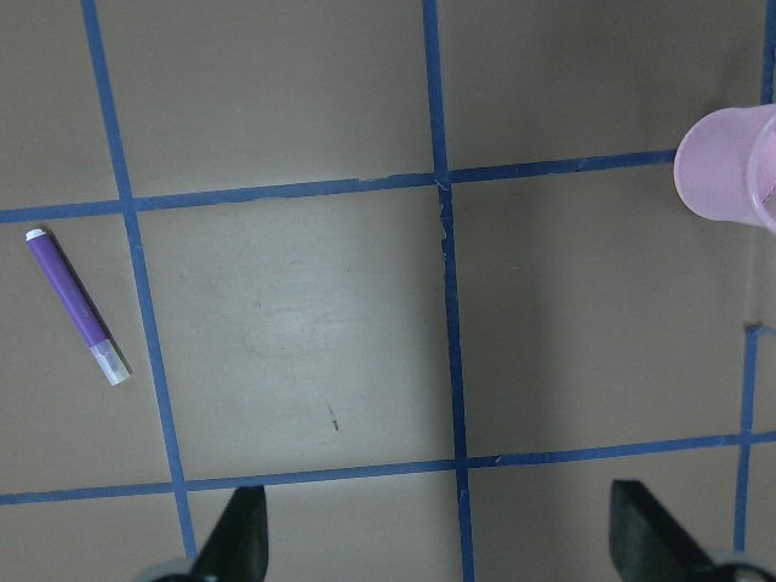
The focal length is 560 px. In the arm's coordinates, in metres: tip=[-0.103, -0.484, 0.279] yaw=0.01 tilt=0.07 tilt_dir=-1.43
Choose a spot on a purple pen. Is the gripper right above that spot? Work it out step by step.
Purple pen: at (41, 245)
Spot straight below the gripper: (405, 298)
Offset right in the picture: about -0.275 m
Offset up in the picture: about 0.051 m
Picture right, in the arm's axes = (cos(yaw), sin(yaw)) = (cos(0.01), sin(0.01)) = (1.000, 0.010)
Picture up, in the arm's axes = (-sin(yaw), cos(yaw)) = (-0.010, 1.000)
Move = offset right * picture right + offset up * picture up = -0.275 * (1.000, 0.010) + 0.051 * (-0.010, 1.000) = (-0.276, 0.048) m
New position = tip + move = (-0.103, -0.484) + (-0.276, 0.048) = (-0.379, -0.436) m
Distance to move = sqrt((-0.276)^2 + 0.048^2) = 0.280 m
Lined up (within 0.02 m)? 0.280 >= 0.02, so no
